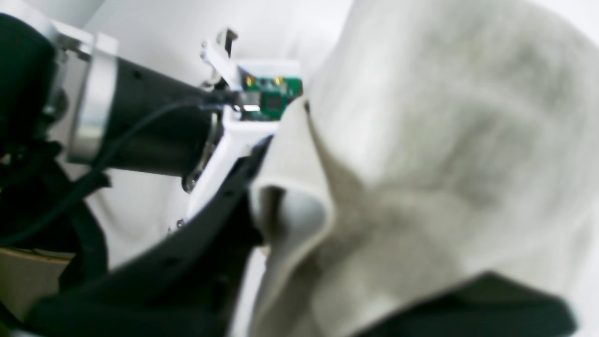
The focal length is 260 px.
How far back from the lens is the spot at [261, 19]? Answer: Roughly 10.9 in
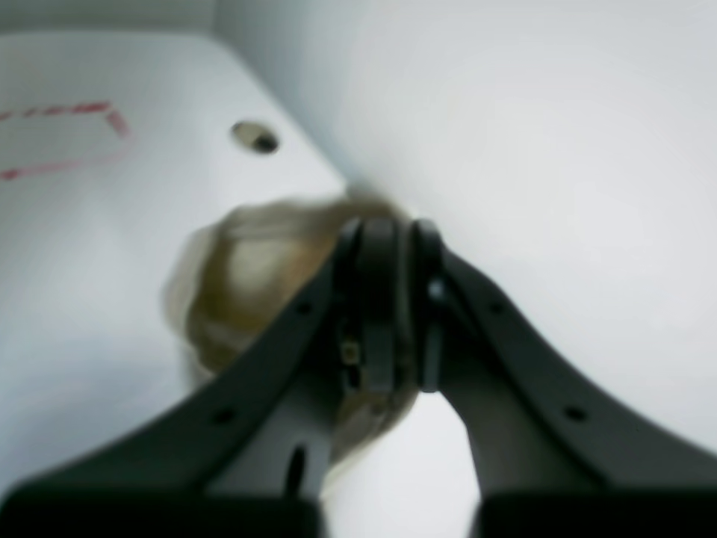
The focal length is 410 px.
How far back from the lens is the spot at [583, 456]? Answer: Roughly 1.9 in
